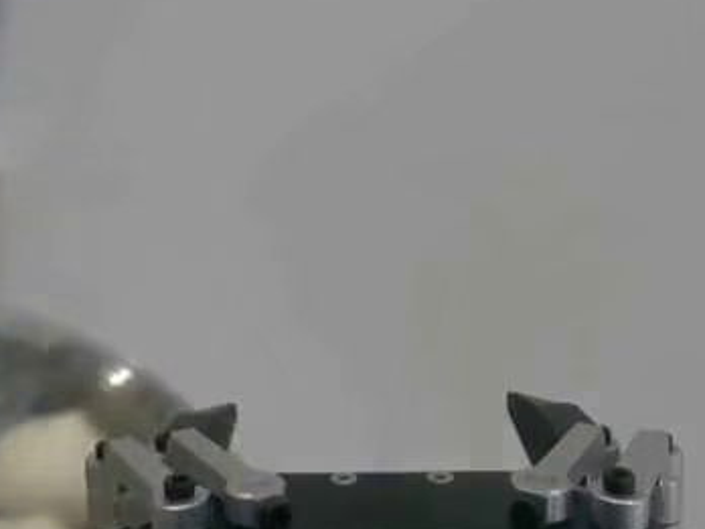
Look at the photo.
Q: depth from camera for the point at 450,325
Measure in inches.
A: 22.1 inches
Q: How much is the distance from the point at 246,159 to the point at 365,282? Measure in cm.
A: 20.2 centimetres
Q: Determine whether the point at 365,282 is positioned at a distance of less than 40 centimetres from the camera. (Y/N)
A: N
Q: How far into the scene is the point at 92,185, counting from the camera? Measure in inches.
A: 31.7 inches
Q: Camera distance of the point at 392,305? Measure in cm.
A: 59.2 centimetres
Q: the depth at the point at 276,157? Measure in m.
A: 0.687 metres
